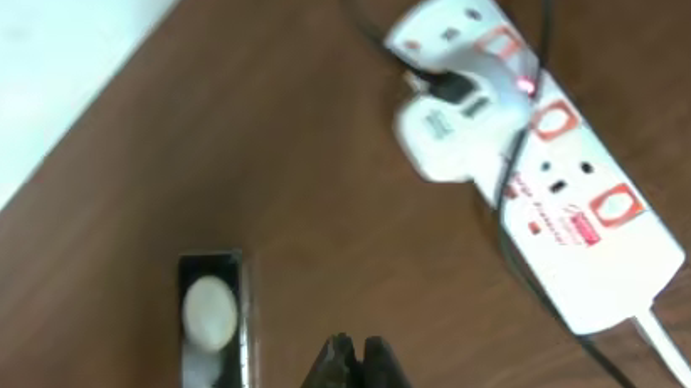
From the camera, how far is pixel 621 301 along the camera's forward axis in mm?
267

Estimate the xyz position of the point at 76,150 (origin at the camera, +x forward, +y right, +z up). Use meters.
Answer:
(0.551, -0.268, 0.044)

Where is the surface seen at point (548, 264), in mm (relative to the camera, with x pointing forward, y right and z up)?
(285, 107, -37)

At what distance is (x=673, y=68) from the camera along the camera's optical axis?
10.93 inches

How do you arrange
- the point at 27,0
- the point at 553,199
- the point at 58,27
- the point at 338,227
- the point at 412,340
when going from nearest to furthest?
the point at 553,199 < the point at 412,340 < the point at 338,227 < the point at 27,0 < the point at 58,27

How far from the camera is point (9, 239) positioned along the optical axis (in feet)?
1.991

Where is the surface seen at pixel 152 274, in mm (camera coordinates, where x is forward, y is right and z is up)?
(483, -167, -69)

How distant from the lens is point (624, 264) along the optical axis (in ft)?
0.872

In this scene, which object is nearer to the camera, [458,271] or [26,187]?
[458,271]

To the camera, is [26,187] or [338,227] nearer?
[338,227]

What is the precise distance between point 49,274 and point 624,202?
533 millimetres

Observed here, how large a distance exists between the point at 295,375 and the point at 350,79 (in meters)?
0.214

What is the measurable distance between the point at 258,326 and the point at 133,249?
0.156 meters

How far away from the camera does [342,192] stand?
1.260 feet

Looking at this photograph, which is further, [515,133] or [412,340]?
[412,340]

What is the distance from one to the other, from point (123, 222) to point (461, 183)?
1.064 ft

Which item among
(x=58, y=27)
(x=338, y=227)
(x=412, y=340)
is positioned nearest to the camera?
(x=412, y=340)

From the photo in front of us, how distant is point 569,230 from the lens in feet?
0.916

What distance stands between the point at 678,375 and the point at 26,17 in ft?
1.646

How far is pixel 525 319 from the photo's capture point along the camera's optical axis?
1.033ft

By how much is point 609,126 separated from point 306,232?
212mm

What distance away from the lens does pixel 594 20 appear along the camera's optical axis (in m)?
0.299

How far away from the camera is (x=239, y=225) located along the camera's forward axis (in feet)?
1.419
